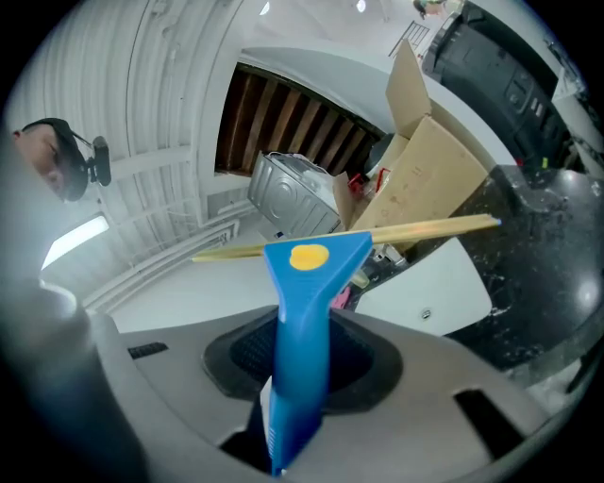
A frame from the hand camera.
Q1. Is the surface at (x=371, y=281) nearer to the camera than the surface at (x=191, y=229), or the other way round?
(A) the surface at (x=371, y=281)
(B) the surface at (x=191, y=229)
A1. (A) the surface at (x=371, y=281)

Q2. In this picture, how far from the camera is the squeegee at (x=305, y=283)?
(A) 20 cm
(B) 5 cm
(C) 10 cm
A2. (C) 10 cm

Q3. How far is the surface at (x=270, y=283) from where the picture was taken?
(A) 75 cm
(B) 164 cm
(C) 111 cm
(D) 243 cm
A3. (D) 243 cm

Q4. Camera distance of the surface at (x=208, y=151)?
(A) 231 cm
(B) 122 cm
A4. (B) 122 cm

Q5. Identify the one closer to the camera: the surface at (x=193, y=295) or the surface at (x=197, y=177).
(A) the surface at (x=197, y=177)
(B) the surface at (x=193, y=295)
A5. (A) the surface at (x=197, y=177)

Q6. What depth would a depth sensor at the camera report for the surface at (x=209, y=176)?
(A) 310 cm
(B) 148 cm
(C) 214 cm
(D) 448 cm
A6. (B) 148 cm

Q7. Not the pixel distance, the real one: how far is the squeegee at (x=305, y=283) from the surface at (x=270, y=283)?
(A) 910 cm
(B) 479 cm
(C) 252 cm
(D) 133 cm
A7. (C) 252 cm

